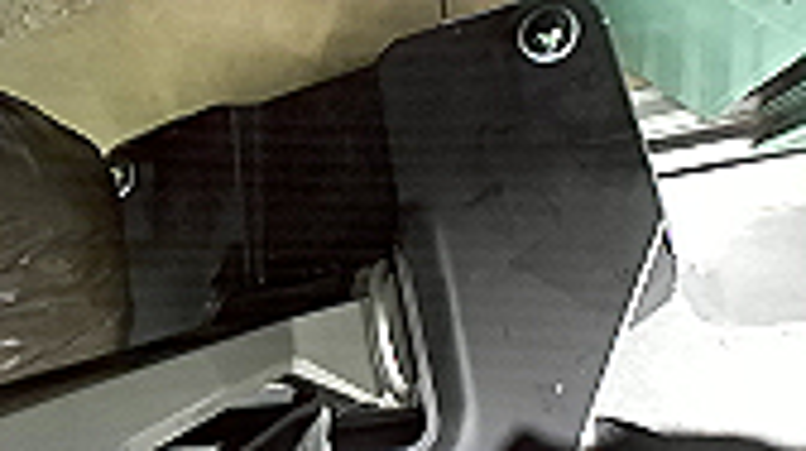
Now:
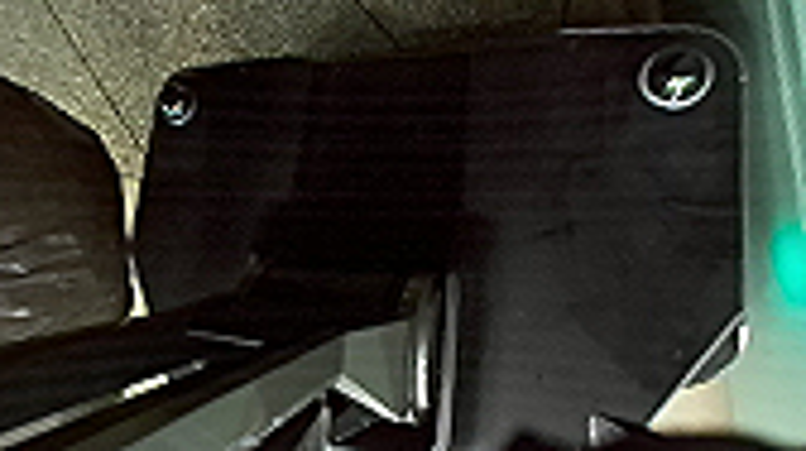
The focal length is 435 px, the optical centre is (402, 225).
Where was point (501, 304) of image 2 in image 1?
[454, 274]
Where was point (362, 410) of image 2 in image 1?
[334, 396]
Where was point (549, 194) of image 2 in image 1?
[470, 163]
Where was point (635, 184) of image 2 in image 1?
[541, 134]
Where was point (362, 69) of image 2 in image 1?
[281, 102]
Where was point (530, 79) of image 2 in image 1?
[428, 69]
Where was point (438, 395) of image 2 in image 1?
[415, 372]
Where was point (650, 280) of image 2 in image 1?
[578, 214]
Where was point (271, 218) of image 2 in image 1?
[228, 258]
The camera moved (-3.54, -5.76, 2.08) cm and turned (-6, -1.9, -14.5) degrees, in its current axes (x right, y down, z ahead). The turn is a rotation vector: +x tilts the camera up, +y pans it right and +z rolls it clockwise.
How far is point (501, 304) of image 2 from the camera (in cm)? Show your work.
In image 1: (454, 274)
Lens distortion: small
With the camera's turn undone = (454, 274) rotated by (6, 1.9, 14.5) degrees = (460, 242)
Disparity in y = 242 - 304 = -62 px
Pixels from centre = 242 - 225 = 17 px
Depth = (focal length * move down - pixels from centre * move ahead) / disparity = (435 * (-5.76) - 17 * 2.08) / (-62) = (-2505.6 - 35.36) / (-62) = -2540.96 / (-62) = 41.0 cm
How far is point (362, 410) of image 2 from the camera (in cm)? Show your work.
In image 1: (334, 396)
Lens distortion: small
With the camera's turn undone = (334, 396) rotated by (6, 1.9, 14.5) degrees = (317, 325)
Disparity in y = 325 - 410 = -85 px
Pixels from centre = 325 - 225 = 100 px
Depth = (focal length * move down - pixels from centre * move ahead) / disparity = (435 * (-5.76) - 100 * 2.08) / (-85) = (-2505.6 - 208) / (-85) = -2713.6 / (-85) = 31.9 cm
